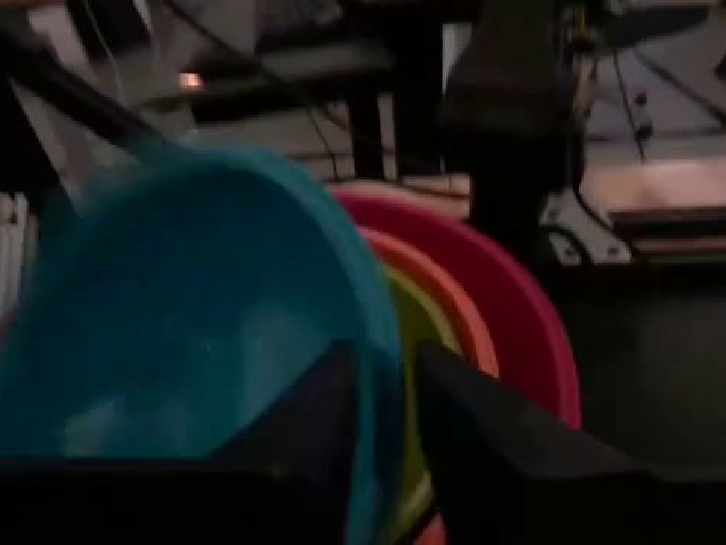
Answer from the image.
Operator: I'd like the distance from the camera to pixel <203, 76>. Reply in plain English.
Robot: The distance from the camera to pixel <203, 76> is 67.4 cm.
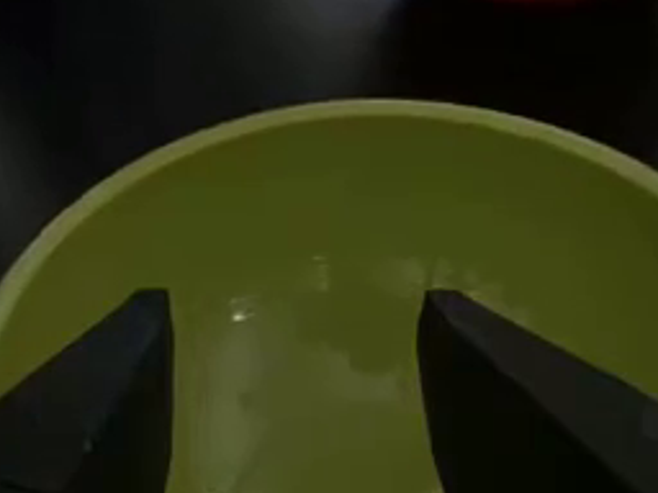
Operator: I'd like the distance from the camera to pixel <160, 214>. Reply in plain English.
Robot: The distance from the camera to pixel <160, 214> is 23.1 cm.
